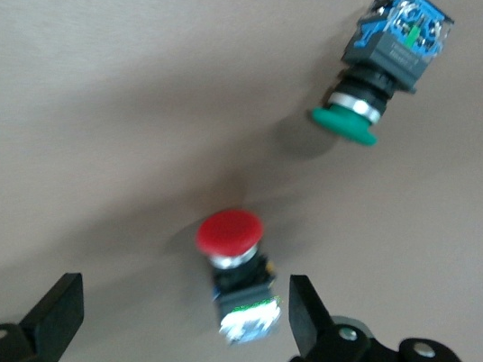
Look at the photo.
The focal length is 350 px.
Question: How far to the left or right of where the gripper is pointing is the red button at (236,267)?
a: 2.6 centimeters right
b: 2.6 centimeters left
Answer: a

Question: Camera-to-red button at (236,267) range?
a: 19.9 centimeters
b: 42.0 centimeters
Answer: a

